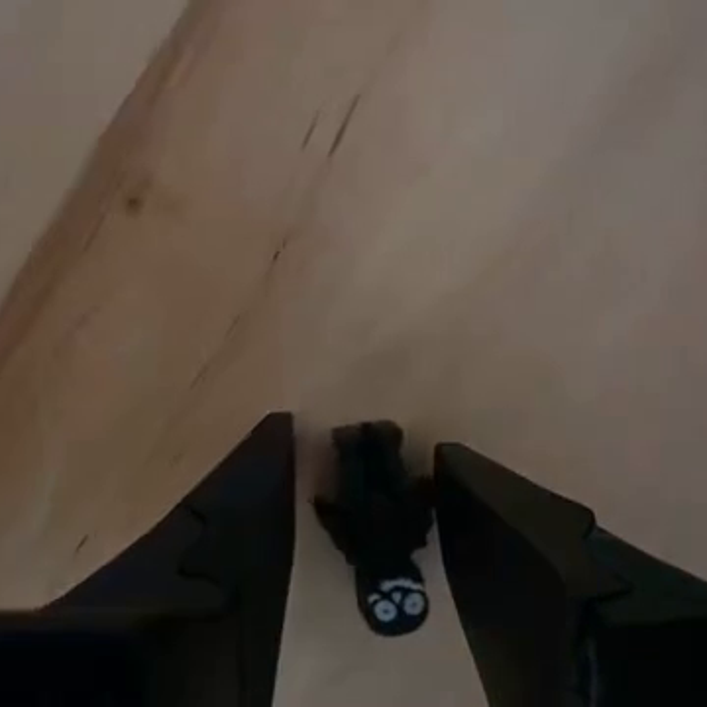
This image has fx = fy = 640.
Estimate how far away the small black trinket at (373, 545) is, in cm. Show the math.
Real size ~ 3.5 cm
Edge pixels: (373, 423), (373, 631)
Size in pixels = 631 - 423 = 208 px
Depth = focal length * real size / size in pixels = 640 * 3.5 / 208 = 10.8 cm
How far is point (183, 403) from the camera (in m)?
0.107
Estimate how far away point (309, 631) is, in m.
0.114
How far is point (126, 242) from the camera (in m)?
0.103
